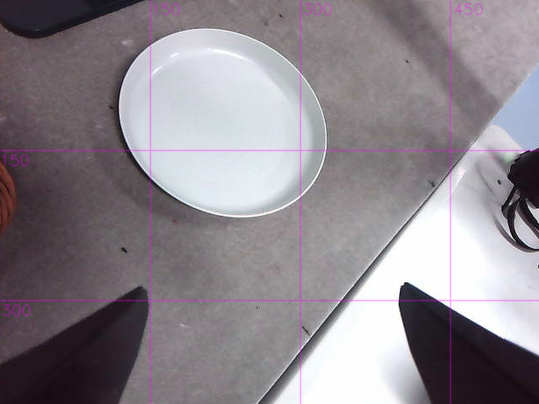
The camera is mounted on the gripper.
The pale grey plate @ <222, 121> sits 359mm from the camera.
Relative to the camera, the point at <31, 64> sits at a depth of 319mm.
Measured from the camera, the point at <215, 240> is 324mm away.
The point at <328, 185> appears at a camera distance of 381mm.
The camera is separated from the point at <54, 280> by 275mm.
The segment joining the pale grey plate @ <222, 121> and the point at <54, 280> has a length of 188mm.
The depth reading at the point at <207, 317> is 302mm.
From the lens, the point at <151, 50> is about 343mm away.
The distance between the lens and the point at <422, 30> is 510mm.
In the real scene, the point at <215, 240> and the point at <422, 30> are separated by 402mm, point to point.
